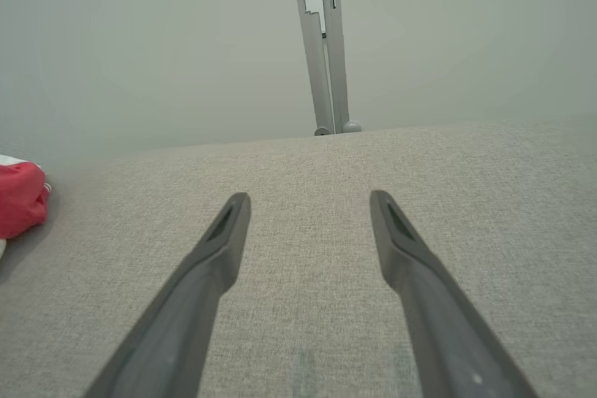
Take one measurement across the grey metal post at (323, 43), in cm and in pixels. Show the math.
Real size ≈ 7.7 cm
Edge pixels: (303, 46), (343, 41)
Size in the image = √((343 - 303)² + (46 - 41)²) = 40 px
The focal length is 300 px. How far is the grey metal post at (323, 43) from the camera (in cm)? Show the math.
Distance = focal length × real size / size in the image = 300 × 7.7 / 40 = 57.8 cm
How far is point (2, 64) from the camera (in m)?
0.686
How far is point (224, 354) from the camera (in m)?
0.164
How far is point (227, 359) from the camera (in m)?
0.163
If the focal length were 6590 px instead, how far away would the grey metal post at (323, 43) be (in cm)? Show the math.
Distance = focal length × real size / size in the image = 6590 × 7.7 / 40 = 1268.6 cm
